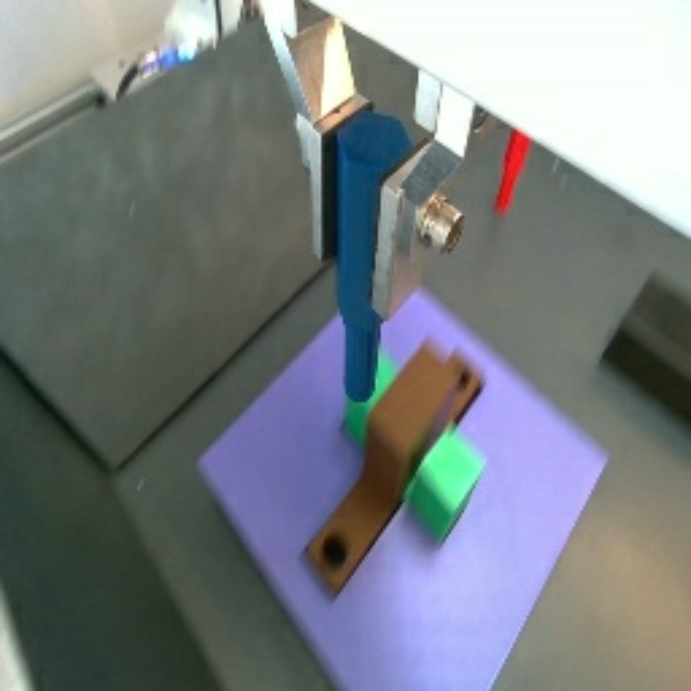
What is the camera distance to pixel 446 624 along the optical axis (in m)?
0.28

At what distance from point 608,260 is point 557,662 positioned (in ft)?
1.15

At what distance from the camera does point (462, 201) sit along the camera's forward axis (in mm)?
548

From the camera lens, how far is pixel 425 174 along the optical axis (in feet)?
0.39

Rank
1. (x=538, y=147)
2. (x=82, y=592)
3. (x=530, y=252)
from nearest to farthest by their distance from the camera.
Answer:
(x=82, y=592)
(x=530, y=252)
(x=538, y=147)

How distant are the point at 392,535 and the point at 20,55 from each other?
838mm

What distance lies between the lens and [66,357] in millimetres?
359

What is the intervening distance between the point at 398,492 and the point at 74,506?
0.23m

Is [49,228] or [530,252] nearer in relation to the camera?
[49,228]

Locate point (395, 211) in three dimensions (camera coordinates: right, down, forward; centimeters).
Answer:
(1.7, -3.0, 12.3)

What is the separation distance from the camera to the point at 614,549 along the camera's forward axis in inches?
13.76

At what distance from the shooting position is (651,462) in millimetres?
382

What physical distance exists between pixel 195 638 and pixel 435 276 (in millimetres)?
361

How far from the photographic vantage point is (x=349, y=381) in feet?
0.66

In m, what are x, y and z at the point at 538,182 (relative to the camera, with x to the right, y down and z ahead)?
(0.269, -0.167, 0.561)

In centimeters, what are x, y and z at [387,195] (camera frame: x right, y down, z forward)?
(1.5, -3.3, 12.3)

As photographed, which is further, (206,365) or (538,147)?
(538,147)

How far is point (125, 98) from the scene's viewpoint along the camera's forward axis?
374 millimetres

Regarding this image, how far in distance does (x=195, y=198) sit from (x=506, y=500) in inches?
13.46

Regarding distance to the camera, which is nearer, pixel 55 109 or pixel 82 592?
pixel 82 592

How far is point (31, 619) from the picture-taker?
209mm

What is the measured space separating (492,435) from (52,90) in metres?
0.86

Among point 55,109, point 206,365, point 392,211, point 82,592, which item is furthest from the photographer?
point 55,109
